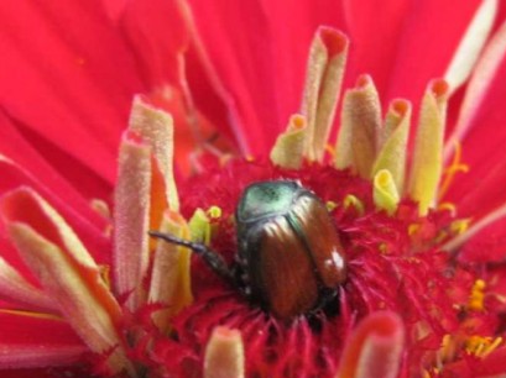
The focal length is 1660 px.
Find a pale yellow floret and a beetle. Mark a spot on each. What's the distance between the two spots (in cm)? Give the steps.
Pale yellow floret: pixel (428, 147), depth ≈ 14.1 cm
Beetle: pixel (281, 250), depth ≈ 12.4 cm
Offset across the image ≈ 1.5 cm
Depth offset = 14.1 - 12.4 = 1.7 cm
Distance = sqrt(offset across the image^2 + depth offset^2) = sqrt(1.5^2 + 1.7^2) = 2.3 cm
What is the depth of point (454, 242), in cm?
14.5
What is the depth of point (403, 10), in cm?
15.4
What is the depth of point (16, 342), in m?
0.13
